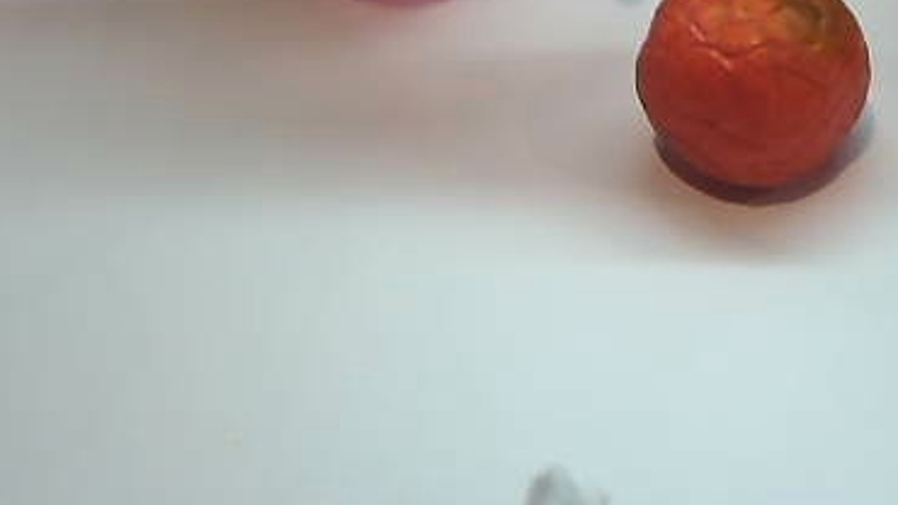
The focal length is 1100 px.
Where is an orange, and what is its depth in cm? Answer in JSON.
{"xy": [753, 61], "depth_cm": 32.7}
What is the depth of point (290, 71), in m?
0.459
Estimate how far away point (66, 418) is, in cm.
35.4
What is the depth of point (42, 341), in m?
0.379
